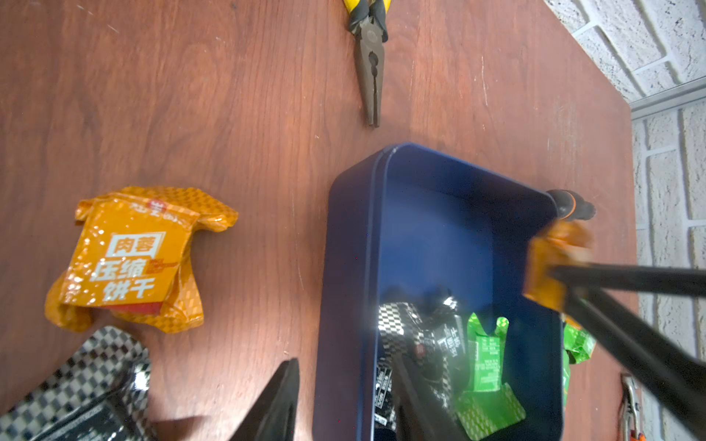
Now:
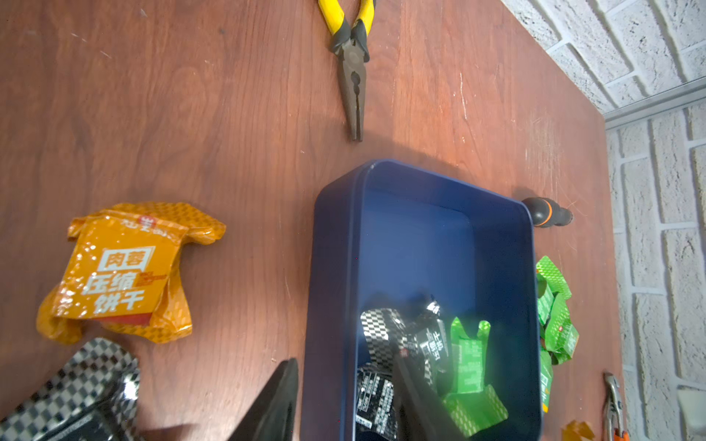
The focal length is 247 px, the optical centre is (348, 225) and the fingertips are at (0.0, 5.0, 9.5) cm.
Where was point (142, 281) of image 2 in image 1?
[152, 268]
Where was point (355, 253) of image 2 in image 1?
[376, 244]
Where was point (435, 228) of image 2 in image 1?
[454, 221]
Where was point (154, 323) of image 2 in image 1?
[165, 312]
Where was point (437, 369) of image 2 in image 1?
[453, 367]
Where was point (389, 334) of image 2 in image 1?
[405, 329]
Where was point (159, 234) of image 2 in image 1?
[169, 219]
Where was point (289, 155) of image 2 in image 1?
[303, 140]
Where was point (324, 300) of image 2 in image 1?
[339, 292]
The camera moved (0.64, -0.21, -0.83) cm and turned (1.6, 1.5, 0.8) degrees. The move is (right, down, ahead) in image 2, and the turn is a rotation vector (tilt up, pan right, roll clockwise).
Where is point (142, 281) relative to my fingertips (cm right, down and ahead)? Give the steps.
Match in image 1: (152, 268)
Lens distortion: small
Corrected for the turn = (152, 268) rotated by (-1.6, -1.5, -0.8) degrees = (141, 279)
Parallax in y = 279 − 281 = -2 px, too small to triangulate
Depth by eye ≈ 10.9 cm
Right of the camera ≈ -9.1 cm
Down from the camera ≈ 2.3 cm
Offset = (right, down, depth) − fingertips = (-9.1, 2.3, 10.9) − (0.0, 5.0, 9.5) = (-9.1, -2.7, 1.4) cm
If I closed now, would that point be between the fingertips? no
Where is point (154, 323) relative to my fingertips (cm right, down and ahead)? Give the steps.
Match in image 1: (165, 312)
Lens distortion: small
Corrected for the turn = (165, 312) rotated by (-1.6, -1.5, -0.8) degrees = (154, 324)
Parallax in y = 324 − 323 = 1 px, too small to triangulate
Depth by eye ≈ 12.0 cm
Right of the camera ≈ -9.4 cm
Down from the camera ≈ 4.5 cm
Offset = (right, down, depth) − fingertips = (-9.4, 4.5, 12.0) − (0.0, 5.0, 9.5) = (-9.4, -0.5, 2.5) cm
If I closed now, would that point be between the fingertips? no
